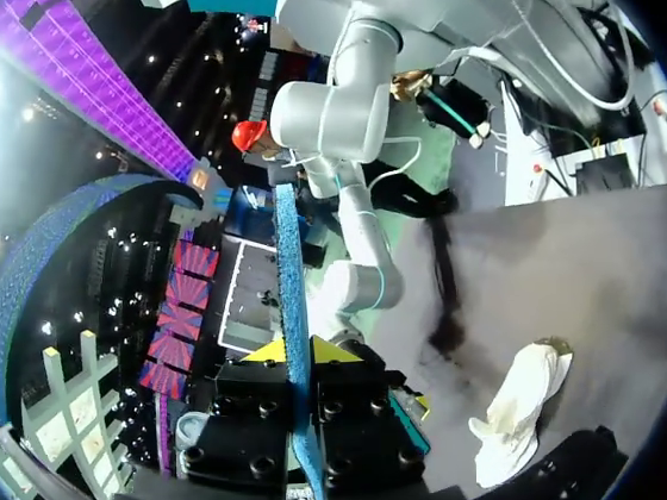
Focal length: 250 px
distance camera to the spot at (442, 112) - 160 cm
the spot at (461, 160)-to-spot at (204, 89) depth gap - 319 cm
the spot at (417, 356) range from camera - 69 cm
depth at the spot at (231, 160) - 595 cm
